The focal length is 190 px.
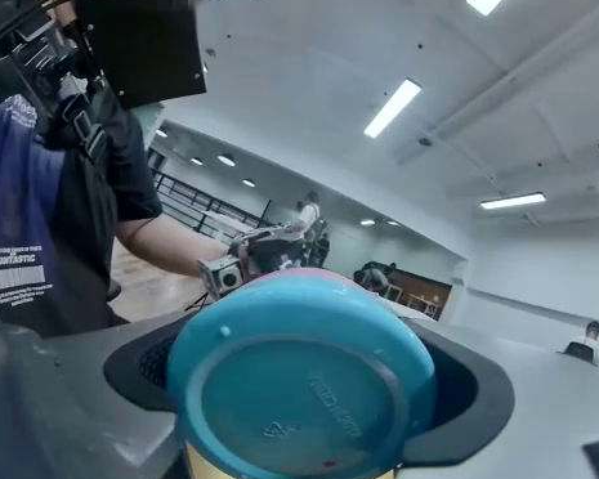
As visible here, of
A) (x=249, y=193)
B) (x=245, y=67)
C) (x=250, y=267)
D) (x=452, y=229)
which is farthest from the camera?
(x=249, y=193)

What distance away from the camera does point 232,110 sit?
526.5 cm

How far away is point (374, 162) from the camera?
18.425 ft

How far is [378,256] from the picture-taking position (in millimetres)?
7917

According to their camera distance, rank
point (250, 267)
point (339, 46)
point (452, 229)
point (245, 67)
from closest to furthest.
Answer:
1. point (250, 267)
2. point (339, 46)
3. point (245, 67)
4. point (452, 229)

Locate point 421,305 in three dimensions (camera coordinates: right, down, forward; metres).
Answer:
(5.072, 2.849, 7.252)

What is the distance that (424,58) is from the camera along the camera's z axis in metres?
2.245

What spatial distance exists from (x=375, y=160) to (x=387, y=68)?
2963 mm

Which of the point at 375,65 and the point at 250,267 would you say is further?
the point at 375,65

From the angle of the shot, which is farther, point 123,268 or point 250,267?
point 123,268

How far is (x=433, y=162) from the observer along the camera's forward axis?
4775 millimetres

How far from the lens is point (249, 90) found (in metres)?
4.911

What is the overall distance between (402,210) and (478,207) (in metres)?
2.872

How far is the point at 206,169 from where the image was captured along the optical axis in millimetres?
7543

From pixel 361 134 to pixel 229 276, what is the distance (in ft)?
20.658

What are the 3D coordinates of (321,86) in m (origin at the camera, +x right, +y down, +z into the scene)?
(0.567, -3.867, 4.080)

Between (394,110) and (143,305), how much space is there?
4.247 metres

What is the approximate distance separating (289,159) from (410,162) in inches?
148.89

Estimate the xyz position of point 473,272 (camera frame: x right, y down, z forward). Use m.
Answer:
(6.182, 1.306, 5.617)

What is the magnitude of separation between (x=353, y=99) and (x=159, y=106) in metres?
6.479

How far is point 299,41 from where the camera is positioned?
2.956 m

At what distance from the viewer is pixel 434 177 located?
5335 mm
